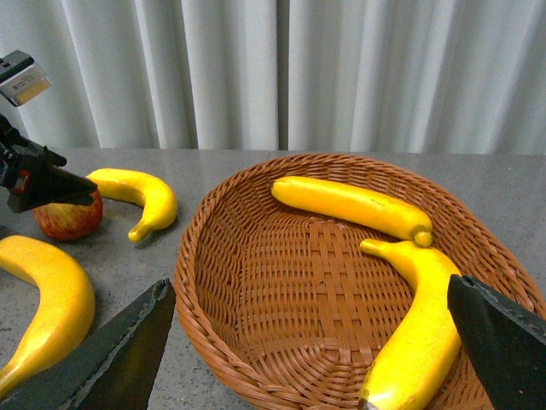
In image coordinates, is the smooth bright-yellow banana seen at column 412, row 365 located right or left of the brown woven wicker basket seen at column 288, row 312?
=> right
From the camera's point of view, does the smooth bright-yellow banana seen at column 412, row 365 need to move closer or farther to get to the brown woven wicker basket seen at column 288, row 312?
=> farther
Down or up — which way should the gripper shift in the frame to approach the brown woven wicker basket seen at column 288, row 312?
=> down
